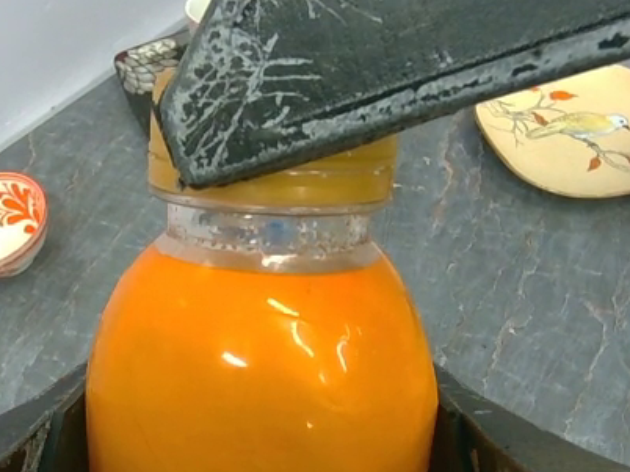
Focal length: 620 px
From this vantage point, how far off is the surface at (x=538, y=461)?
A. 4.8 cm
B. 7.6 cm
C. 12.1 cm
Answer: B. 7.6 cm
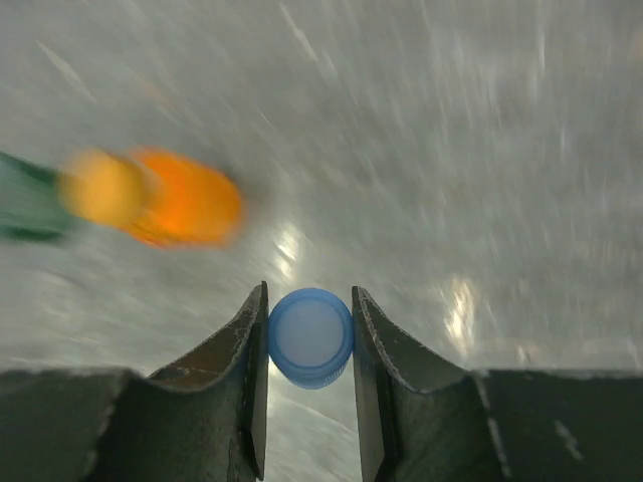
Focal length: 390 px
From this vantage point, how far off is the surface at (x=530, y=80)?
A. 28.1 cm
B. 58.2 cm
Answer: A. 28.1 cm
